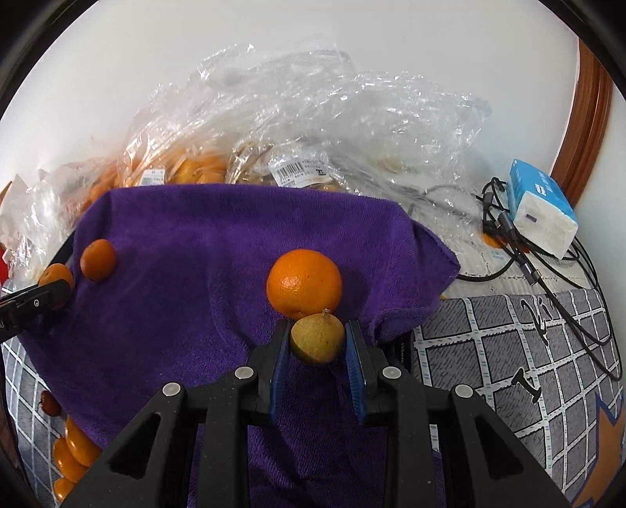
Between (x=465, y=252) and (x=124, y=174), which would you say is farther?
(x=124, y=174)

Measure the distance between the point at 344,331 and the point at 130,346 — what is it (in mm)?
144

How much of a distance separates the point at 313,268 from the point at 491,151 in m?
0.357

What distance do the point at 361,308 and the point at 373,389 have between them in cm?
7.5

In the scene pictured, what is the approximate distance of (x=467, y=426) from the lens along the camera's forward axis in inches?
1.82

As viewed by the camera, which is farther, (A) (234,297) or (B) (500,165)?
(B) (500,165)

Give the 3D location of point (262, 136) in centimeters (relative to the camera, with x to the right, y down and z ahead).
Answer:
(-5.7, -13.5, 22.2)

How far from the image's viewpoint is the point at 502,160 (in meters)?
0.275

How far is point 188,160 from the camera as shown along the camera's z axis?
0.740 feet

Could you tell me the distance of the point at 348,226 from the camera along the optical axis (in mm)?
173

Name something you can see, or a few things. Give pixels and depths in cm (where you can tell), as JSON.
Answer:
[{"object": "small yellow-brown fruit", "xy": [317, 338], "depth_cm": 10.7}, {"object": "grey checked cloth", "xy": [509, 351], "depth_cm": 12.0}, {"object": "blue-and-white tissue pack", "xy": [543, 210]}, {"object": "orange", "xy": [97, 259]}, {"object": "towel", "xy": [188, 254], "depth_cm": 17.5}]

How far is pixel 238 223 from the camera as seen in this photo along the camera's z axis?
0.627ft

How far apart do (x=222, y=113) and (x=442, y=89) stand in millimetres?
238

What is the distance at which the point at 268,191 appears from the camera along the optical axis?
180 mm

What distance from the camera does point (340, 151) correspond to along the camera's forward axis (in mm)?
206

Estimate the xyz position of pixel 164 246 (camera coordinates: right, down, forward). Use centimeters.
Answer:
(-13.5, -1.7, 18.2)

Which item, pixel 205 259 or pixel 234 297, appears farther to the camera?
pixel 205 259

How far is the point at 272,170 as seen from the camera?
0.658 ft
